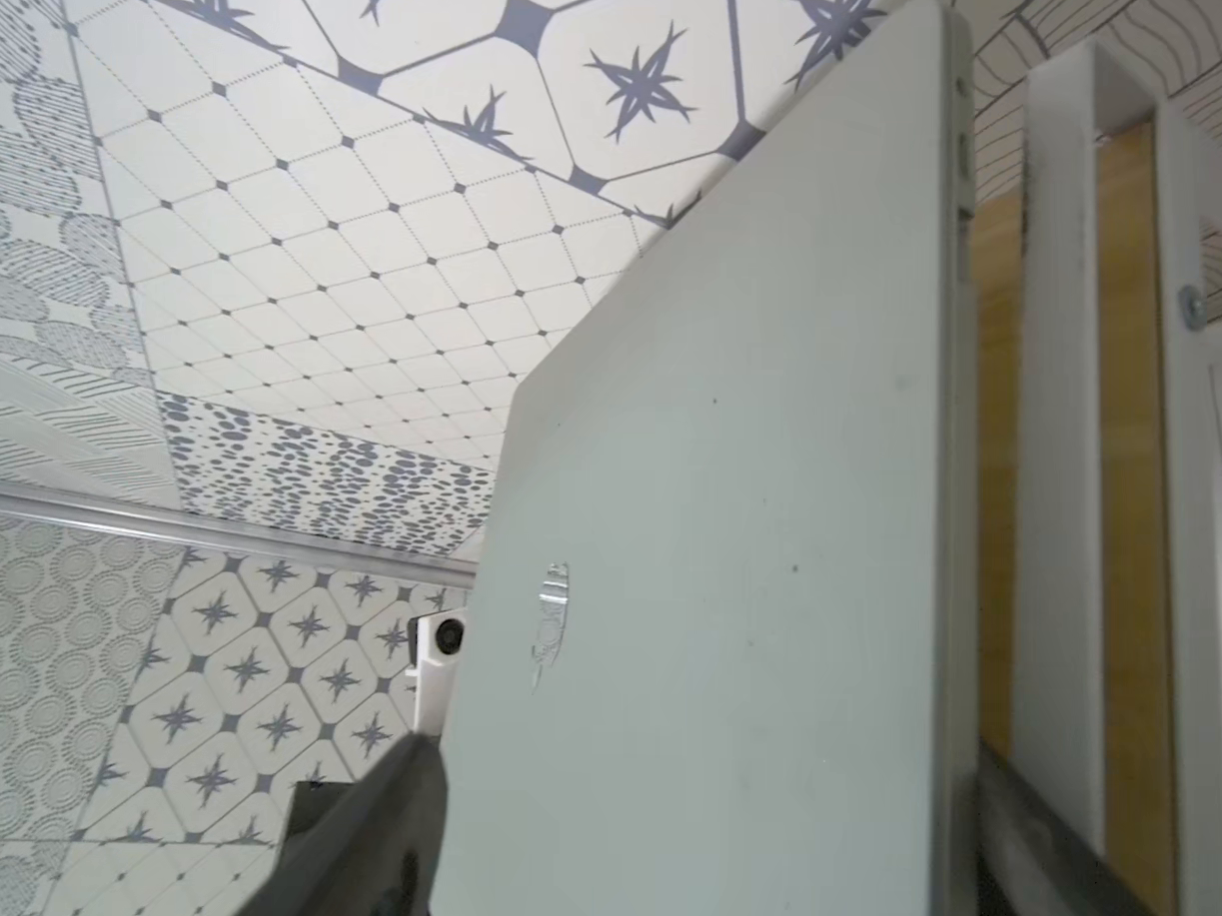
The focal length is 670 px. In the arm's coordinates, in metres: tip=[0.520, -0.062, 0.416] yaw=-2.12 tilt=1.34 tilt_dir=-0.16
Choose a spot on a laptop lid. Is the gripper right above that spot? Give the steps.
Laptop lid: at (714, 577)
Going straight down, the gripper lands at: (816, 786)
Offset right in the picture ~ -0.025 m
Offset up in the picture ~ 0.040 m
Picture right, in the arm's axes = (cos(yaw), sin(yaw)) = (cos(-2.12), sin(-2.12)) = (-0.522, -0.853)
Picture up, in the arm's axes = (-sin(yaw), cos(yaw)) = (0.853, -0.522)
Move = offset right * picture right + offset up * picture up = -0.025 * (-0.522, -0.853) + 0.040 * (0.853, -0.522) = (0.047, 0.000) m
Goal = tip + move = (0.520, -0.062) + (0.047, 0.000) = (0.567, -0.062) m
Distance to move = sqrt(0.047**2 + 0.000**2) = 0.047 m
Lined up (within 0.02 m)? 0.047 >= 0.02, so no
